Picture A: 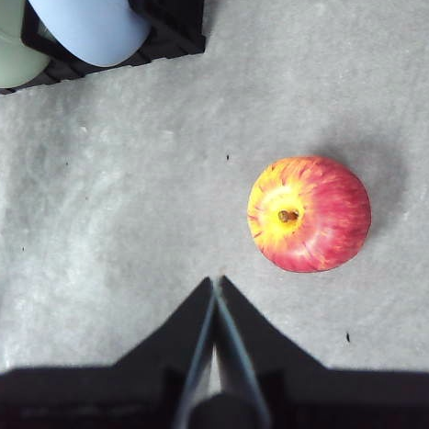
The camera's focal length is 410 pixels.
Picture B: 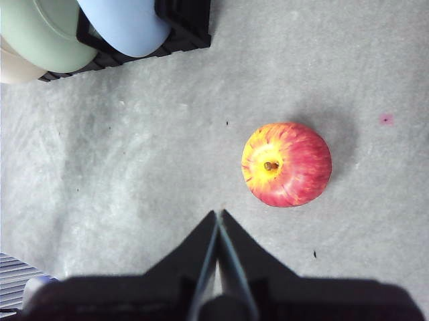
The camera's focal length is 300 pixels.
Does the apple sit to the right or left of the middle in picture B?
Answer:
right
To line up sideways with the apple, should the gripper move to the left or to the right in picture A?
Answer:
right
